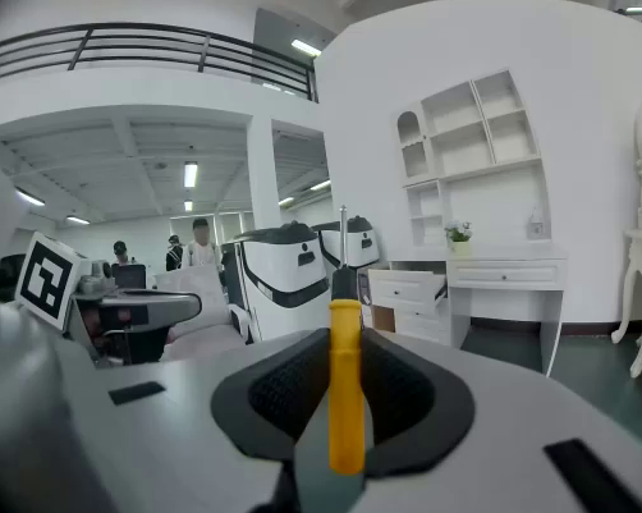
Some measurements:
- When you look at this photo, can you tell me which of the two, pixel (336, 105) or pixel (459, 92), is positioned farther away from the camera that took it?
- Pixel (336, 105).
- When you look at this photo, can you tell me which of the two, pixel (266, 273) or the screwdriver seen at (344, 392), is positioned farther away from the camera that took it?
- Pixel (266, 273).
- When you look at this photo, can you tell me which of the two, pixel (250, 218) or pixel (414, 63), is positioned farther away from the camera that took it?
- Pixel (250, 218).
